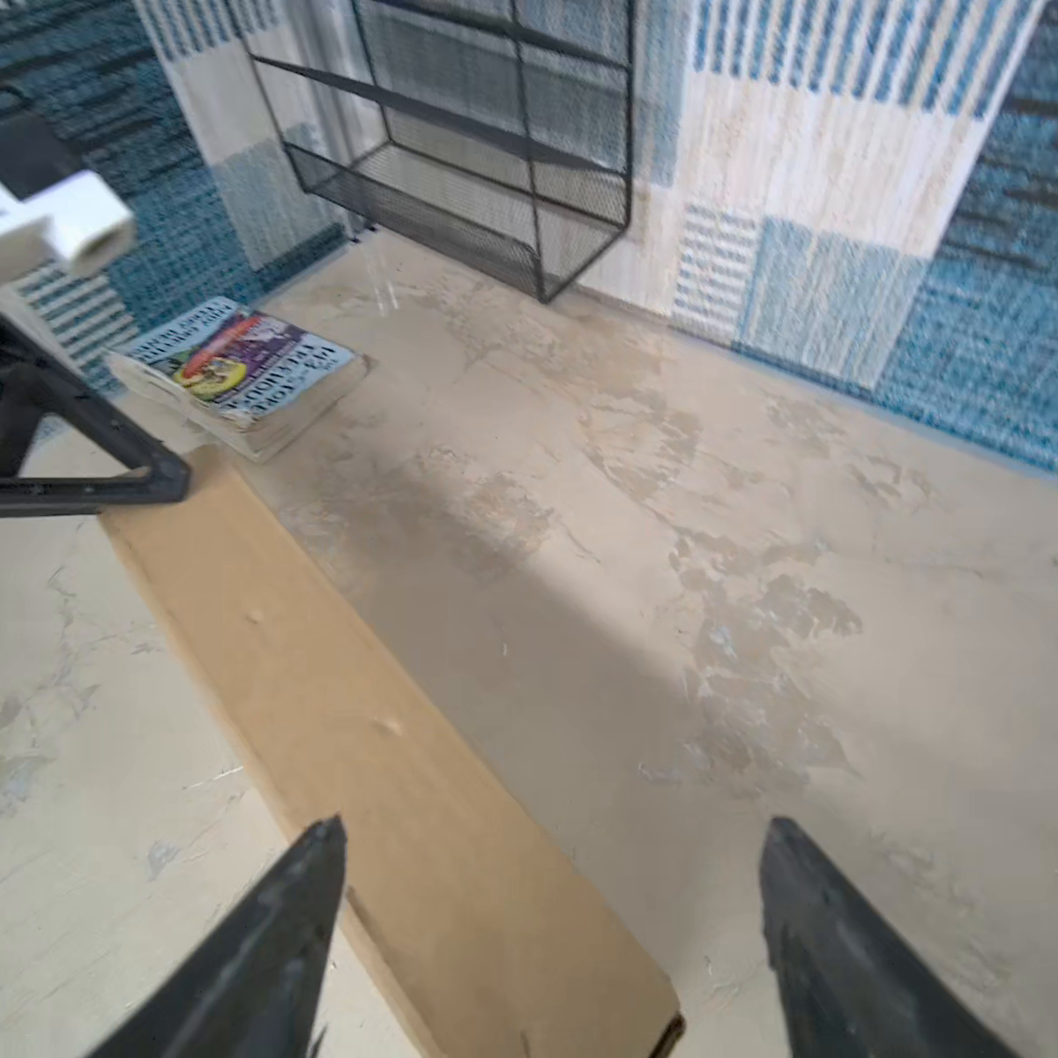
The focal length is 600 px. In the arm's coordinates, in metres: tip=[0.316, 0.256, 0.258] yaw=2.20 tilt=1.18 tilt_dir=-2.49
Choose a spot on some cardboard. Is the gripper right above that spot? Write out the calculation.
Cardboard: pixel (499, 953)
Where the gripper would land: (561, 939)
Offset right in the image ≈ -0.015 m
Offset up in the image ≈ -0.004 m
Image right, in the arm's axes = (cos(yaw), sin(yaw)) = (cos(2.20), sin(2.20)) = (-0.589, 0.808)
Image up, in the arm's axes = (-sin(yaw), cos(yaw)) = (-0.808, -0.589)
Move = offset right × image right + offset up × image up = -0.015 × (-0.589, 0.808) + (-0.004) × (-0.808, -0.589) = (0.012, -0.010) m
New position = tip + move = (0.316, 0.256) + (0.012, -0.010) = (0.328, 0.246) m
Distance to move = √(0.012² + (-0.010)²) = 0.016 m
Lined up (within 0.02 m)? 0.016 < 0.02, so yes
